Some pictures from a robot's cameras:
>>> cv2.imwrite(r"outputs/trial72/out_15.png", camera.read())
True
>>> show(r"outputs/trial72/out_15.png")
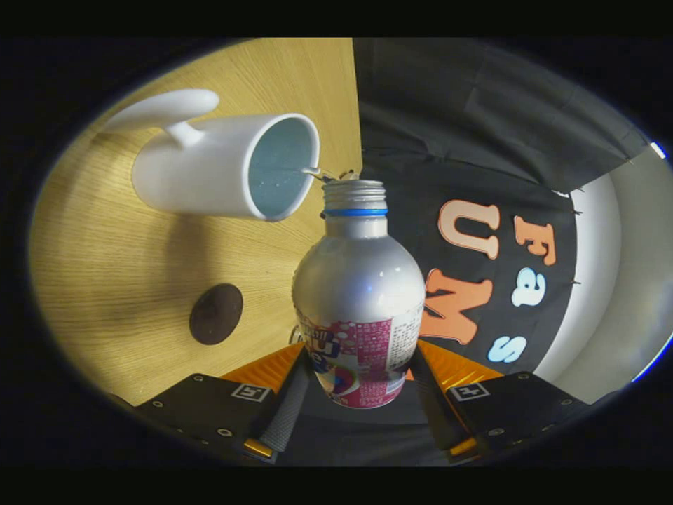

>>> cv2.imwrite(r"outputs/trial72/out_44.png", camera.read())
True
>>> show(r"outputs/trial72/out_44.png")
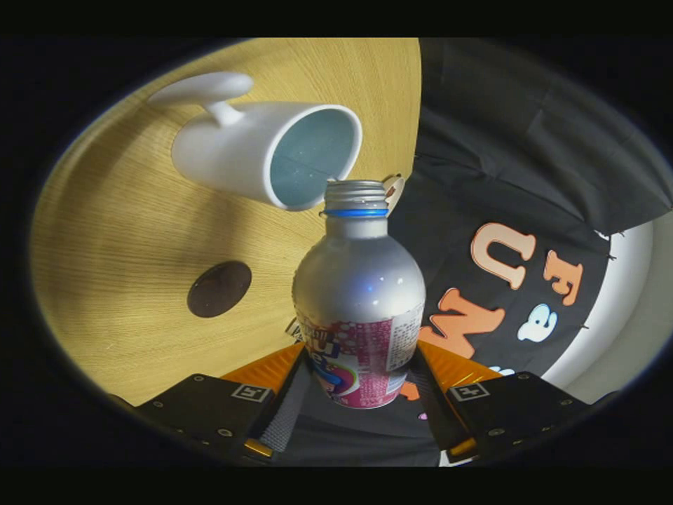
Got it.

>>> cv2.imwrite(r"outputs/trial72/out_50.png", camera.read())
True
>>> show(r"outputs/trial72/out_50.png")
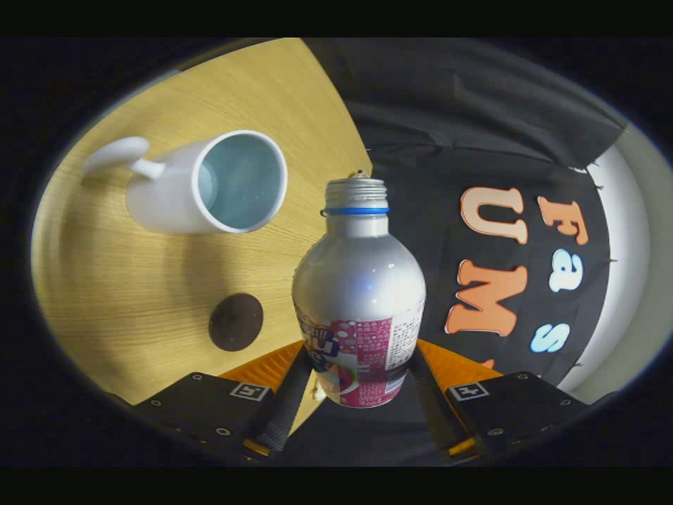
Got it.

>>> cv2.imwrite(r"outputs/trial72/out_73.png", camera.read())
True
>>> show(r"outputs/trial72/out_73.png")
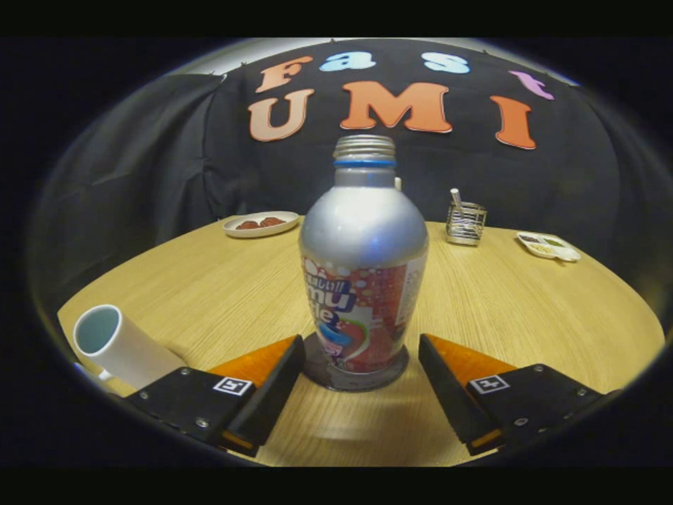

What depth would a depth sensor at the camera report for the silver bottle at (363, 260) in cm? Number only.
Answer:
10.1
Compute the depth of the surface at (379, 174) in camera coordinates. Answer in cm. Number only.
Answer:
10.6
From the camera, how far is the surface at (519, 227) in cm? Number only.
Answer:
65.5
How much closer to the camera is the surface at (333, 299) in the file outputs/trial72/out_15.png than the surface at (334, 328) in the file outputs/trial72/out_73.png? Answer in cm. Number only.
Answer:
3.8
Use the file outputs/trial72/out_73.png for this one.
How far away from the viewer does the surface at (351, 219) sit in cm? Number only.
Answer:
10.3
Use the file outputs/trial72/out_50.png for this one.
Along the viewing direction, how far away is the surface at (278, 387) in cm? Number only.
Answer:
8.4
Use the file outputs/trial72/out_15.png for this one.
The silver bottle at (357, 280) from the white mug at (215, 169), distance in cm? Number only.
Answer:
7.7
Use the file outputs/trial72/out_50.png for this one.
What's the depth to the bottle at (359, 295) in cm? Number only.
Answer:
8.6
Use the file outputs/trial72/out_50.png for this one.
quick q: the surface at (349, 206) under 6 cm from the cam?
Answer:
No.
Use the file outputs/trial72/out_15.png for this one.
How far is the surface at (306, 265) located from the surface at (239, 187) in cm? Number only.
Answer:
4.8
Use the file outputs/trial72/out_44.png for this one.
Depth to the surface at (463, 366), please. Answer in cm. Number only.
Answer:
8.9
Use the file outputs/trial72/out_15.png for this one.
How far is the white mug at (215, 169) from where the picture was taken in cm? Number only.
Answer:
7.3
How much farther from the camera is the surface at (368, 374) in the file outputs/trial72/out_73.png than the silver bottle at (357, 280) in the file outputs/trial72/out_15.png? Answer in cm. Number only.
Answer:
6.2
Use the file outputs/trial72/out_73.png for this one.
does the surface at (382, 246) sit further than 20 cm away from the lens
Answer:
No.
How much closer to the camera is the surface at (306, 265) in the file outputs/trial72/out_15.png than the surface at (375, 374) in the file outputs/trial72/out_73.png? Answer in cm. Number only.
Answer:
4.8
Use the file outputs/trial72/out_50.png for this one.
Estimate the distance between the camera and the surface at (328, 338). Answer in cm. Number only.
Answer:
9.5
